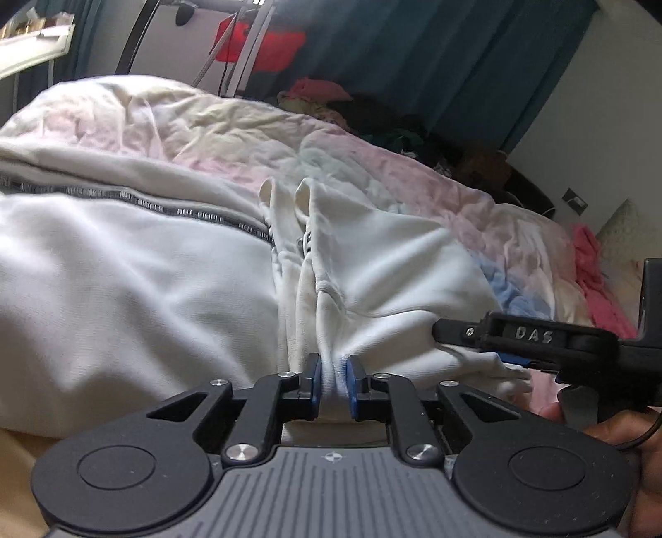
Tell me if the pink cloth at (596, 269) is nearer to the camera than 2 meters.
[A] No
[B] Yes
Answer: [B] Yes
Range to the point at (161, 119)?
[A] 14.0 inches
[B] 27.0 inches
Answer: [A] 14.0 inches
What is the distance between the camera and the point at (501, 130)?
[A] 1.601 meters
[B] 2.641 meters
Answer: [A] 1.601 meters
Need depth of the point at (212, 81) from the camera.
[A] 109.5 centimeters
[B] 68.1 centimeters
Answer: [A] 109.5 centimeters
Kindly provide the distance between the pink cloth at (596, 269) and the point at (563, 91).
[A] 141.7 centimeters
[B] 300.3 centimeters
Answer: [A] 141.7 centimeters
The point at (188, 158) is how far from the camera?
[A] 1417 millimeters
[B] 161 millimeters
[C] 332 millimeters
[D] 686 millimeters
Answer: [C] 332 millimeters
